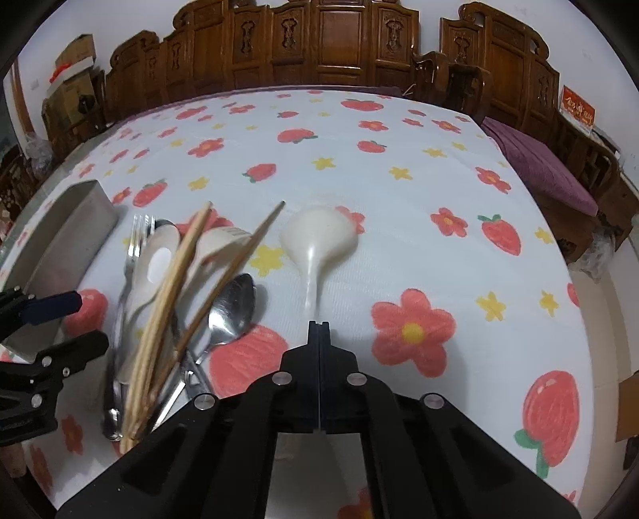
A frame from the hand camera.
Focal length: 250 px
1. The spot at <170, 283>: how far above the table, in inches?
0.7 inches.
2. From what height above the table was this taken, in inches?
5.3 inches.
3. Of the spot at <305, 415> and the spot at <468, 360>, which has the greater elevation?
The spot at <305, 415>.
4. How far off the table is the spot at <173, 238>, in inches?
0.7 inches.
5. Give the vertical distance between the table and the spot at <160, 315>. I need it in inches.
0.6 inches.
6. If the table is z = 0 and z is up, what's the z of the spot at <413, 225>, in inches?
0.0 inches.
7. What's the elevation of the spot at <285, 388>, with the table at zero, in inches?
1.9 inches.
